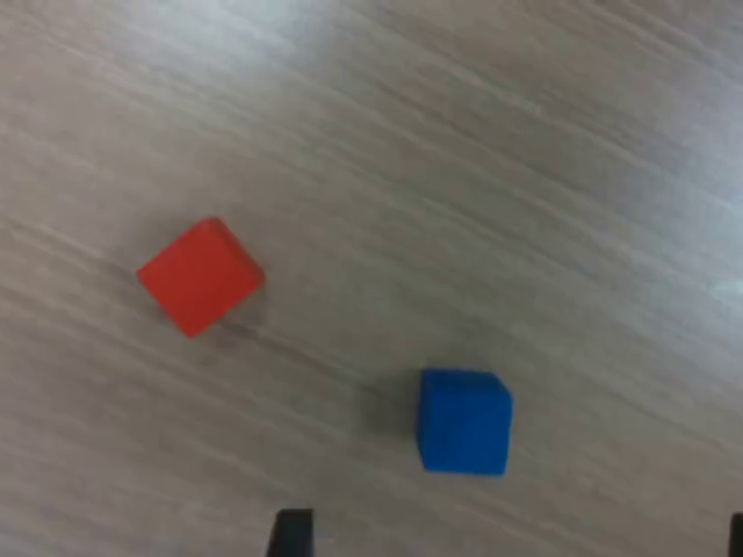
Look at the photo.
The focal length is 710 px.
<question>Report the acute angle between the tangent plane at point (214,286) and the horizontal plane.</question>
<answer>~0°.</answer>
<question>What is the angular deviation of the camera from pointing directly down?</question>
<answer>~7°.</answer>
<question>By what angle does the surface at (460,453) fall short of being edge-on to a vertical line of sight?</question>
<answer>~87°.</answer>
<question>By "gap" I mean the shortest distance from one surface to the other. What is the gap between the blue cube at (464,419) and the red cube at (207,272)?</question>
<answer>~0.059 meters.</answer>
